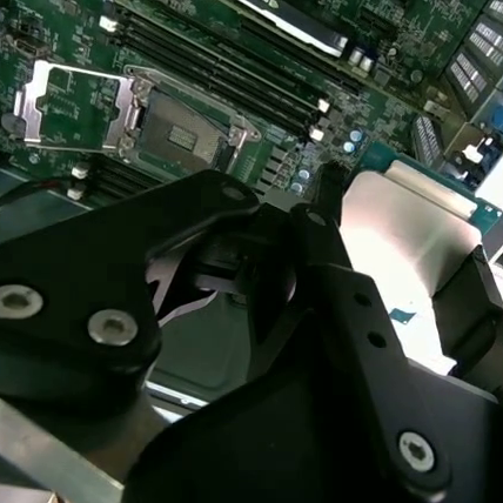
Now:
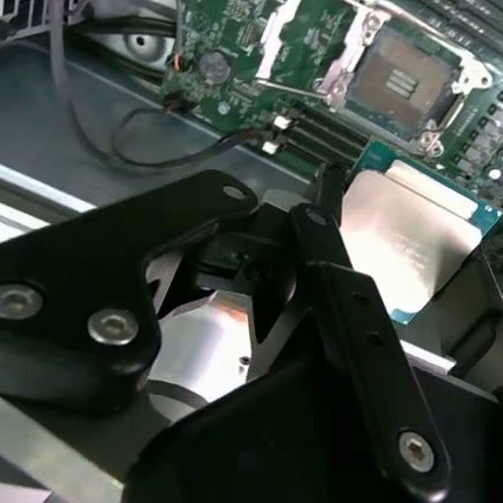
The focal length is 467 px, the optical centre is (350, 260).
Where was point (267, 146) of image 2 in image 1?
[70, 193]
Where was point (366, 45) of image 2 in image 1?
[142, 106]
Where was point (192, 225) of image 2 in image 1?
on the gripper
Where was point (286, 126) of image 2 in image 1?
[83, 176]
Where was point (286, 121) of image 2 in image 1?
[81, 172]
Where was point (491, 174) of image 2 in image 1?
hidden
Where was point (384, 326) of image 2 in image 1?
on the gripper
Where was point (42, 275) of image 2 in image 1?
on the gripper
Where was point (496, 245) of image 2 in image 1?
hidden
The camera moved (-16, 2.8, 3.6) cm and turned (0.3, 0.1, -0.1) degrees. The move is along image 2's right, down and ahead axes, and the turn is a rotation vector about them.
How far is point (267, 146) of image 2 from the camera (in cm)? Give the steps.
In image 1: (70, 193)
Lens distortion: small
Corrected for the turn = (70, 193) rotated by (-0.3, -0.1, 0.1) degrees = (69, 195)
Parallax in x = 69 − 267 = -198 px
Pixels from centre = 69 − 350 = -281 px
Depth = (focal length × move right − pixels from centre × move ahead) ÷ parallax = (467 × (-16) − (-281) × 3.6) ÷ (-198) = (-7472 − (-1011.6)) ÷ (-198) = -6460.4 ÷ (-198) = 32.6 cm
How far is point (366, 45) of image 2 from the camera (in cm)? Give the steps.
In image 1: (142, 106)
Lens distortion: small
Corrected for the turn = (142, 106) rotated by (-0.3, -0.1, 0.1) degrees = (142, 108)
Parallax in x = 142 − 366 = -224 px
Pixels from centre = 142 − 350 = -208 px
Depth = (focal length × move right − pixels from centre × move ahead) ÷ parallax = (467 × (-16) − (-208) × 3.6) ÷ (-224) = (-7472 − (-748.8)) ÷ (-224) = -6723.2 ÷ (-224) = 30.0 cm
